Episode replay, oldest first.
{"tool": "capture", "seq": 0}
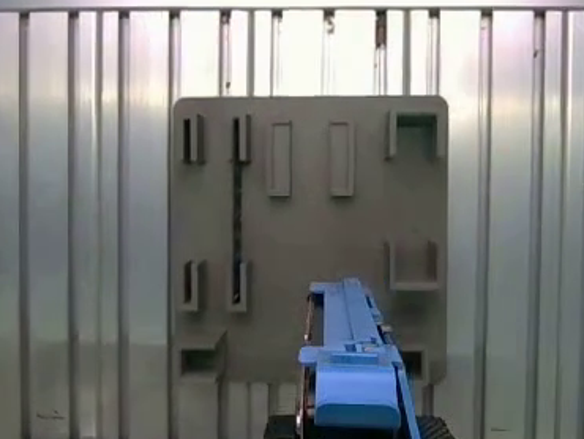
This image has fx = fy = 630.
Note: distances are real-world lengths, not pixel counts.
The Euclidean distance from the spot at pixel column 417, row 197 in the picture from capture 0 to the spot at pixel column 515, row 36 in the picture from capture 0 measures 6 in.
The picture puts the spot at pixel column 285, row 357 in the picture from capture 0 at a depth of 19 in.
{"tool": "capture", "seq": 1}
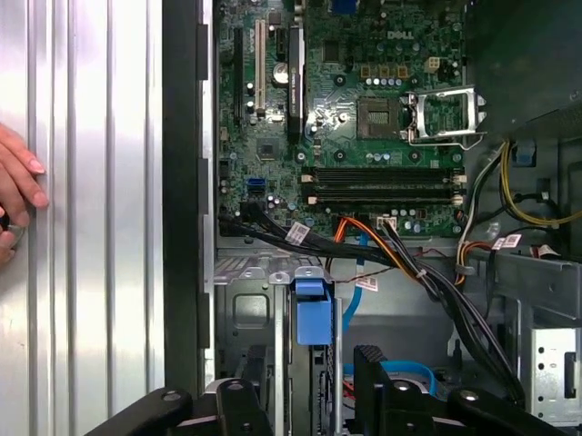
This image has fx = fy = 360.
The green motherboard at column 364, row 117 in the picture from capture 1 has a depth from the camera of 14 in.
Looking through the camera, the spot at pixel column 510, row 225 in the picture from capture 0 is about 19 in away.
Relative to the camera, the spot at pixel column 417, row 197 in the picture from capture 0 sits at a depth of 18 in.
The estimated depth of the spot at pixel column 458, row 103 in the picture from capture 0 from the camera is 19 in.
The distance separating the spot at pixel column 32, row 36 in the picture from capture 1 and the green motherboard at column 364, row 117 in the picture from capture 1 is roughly 14 in.
